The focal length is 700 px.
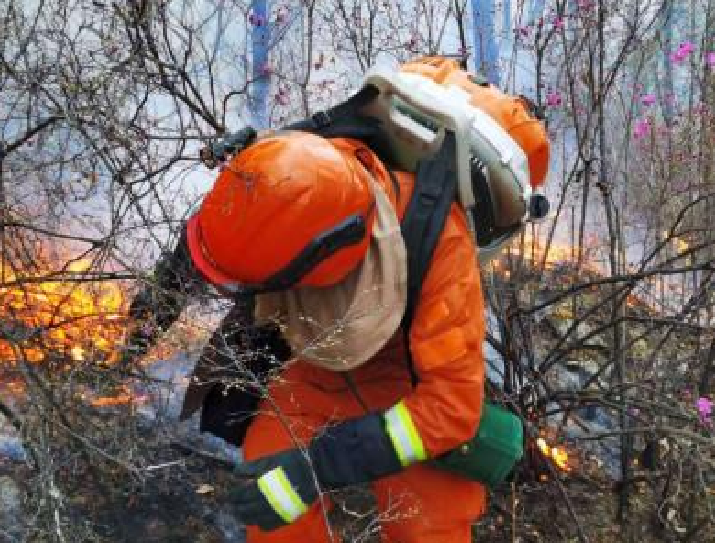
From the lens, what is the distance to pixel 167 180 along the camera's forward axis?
3.45m

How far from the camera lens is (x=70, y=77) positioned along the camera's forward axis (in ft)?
9.17

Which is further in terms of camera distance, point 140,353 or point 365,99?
point 140,353

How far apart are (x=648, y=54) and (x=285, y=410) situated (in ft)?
11.4

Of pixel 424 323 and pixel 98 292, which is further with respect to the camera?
pixel 98 292

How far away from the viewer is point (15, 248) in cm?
309

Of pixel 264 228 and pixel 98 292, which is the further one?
pixel 98 292

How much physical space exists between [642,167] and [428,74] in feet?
11.6

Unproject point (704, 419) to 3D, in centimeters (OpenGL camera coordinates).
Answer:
(121, -52, -242)

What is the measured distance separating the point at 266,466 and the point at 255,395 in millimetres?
365

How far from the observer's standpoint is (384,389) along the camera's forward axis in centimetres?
225

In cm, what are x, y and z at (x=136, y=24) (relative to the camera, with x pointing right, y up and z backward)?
(-83, 93, -270)

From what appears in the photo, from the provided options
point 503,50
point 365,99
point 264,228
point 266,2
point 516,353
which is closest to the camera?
point 264,228

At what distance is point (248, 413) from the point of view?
227 cm

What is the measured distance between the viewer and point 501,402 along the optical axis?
2.98 m

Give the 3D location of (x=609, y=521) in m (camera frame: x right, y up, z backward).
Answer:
(1.25, -1.24, -3.43)

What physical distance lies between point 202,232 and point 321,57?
2982 millimetres

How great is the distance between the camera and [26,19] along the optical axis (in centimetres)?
299

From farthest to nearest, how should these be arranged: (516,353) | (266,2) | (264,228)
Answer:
(266,2) → (516,353) → (264,228)

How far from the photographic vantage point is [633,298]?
386 cm

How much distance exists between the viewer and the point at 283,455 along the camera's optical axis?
77.8 inches

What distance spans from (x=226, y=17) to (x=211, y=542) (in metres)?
3.11

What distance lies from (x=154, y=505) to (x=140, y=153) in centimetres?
146
